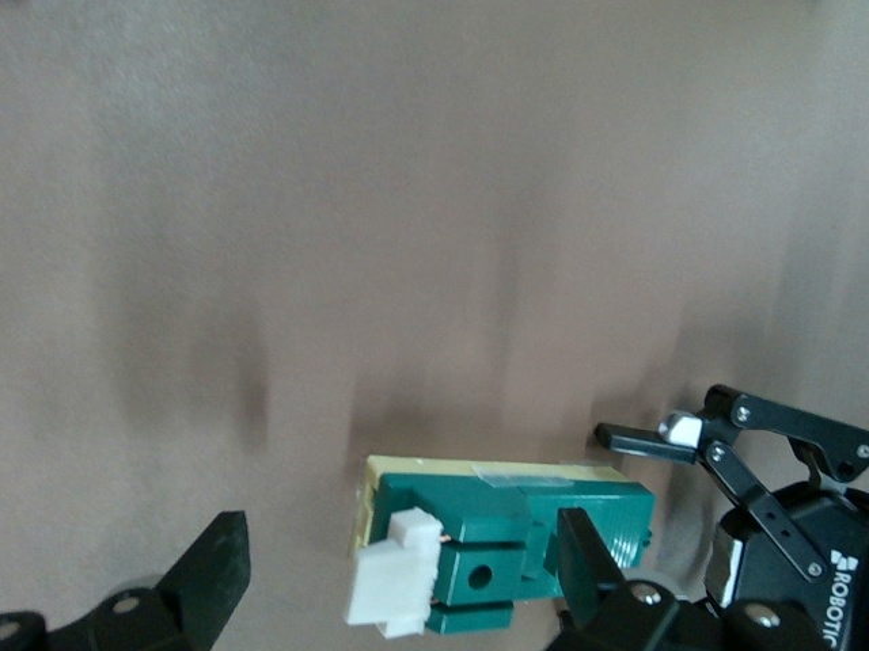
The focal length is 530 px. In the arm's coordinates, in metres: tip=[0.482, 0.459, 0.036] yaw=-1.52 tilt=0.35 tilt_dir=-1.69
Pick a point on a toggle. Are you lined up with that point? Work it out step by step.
Toggle: at (393, 571)
Where the gripper would land: (403, 518)
Gap right in the picture ≈ -0.007 m
Gap up in the picture ≈ -0.012 m
Picture right, in the arm's axes = (cos(yaw), sin(yaw)) = (cos(-1.52), sin(-1.52)) = (0.051, -0.999)
Picture up, in the arm's axes = (-sin(yaw), cos(yaw)) = (0.999, 0.051)
Move = gap right · picture right + gap up · picture up = -0.007 · (0.051, -0.999) + (-0.012) · (0.999, 0.051) = (-0.012, 0.006) m
Target = tip + move = (0.482, 0.459) + (-0.012, 0.006) = (0.470, 0.465) m
Length of the move = √((-0.012)² + 0.006²) = 0.013 m
Lined up (within 0.02 m)? 0.013 < 0.02, so yes
